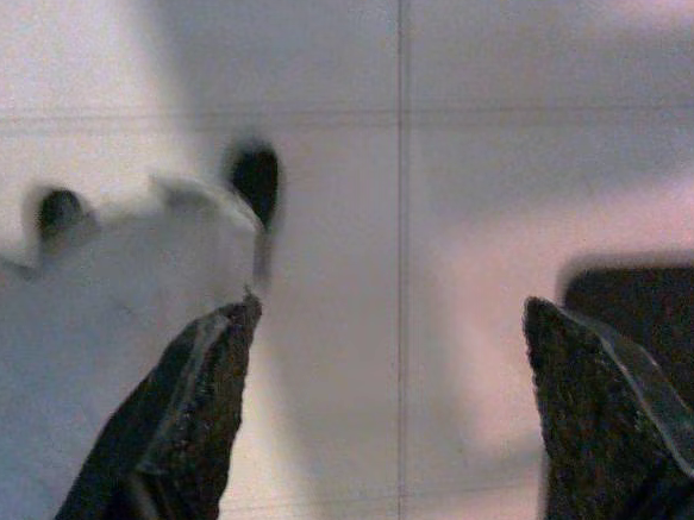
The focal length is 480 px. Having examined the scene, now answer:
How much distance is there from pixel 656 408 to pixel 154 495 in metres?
0.075

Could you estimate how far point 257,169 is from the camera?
23.28 inches

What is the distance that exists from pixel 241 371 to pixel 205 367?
0.020 metres

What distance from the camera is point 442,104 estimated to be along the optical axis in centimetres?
60.9

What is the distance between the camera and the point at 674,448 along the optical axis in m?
0.066

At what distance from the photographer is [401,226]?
0.640 metres

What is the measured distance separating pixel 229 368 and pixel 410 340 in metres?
0.610

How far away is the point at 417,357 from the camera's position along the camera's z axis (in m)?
0.692

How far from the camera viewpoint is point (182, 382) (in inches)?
3.11

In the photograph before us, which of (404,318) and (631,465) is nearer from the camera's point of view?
(631,465)

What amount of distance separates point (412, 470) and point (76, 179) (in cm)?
62.1

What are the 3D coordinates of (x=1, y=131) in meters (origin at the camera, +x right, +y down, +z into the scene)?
(-0.408, -0.152, 0.570)

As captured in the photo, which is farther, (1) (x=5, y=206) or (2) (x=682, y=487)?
(1) (x=5, y=206)

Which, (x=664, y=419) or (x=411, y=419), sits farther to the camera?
(x=411, y=419)

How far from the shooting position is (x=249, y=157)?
1.928 ft

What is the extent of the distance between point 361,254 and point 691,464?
1.902 ft

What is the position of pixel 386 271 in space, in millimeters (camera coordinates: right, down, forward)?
(53, 16, 653)

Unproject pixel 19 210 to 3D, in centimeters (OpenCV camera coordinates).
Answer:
(-39.3, -6.0, 57.8)

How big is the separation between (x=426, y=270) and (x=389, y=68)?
0.265 meters

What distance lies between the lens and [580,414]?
8.6 cm

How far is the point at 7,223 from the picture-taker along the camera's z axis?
578 millimetres
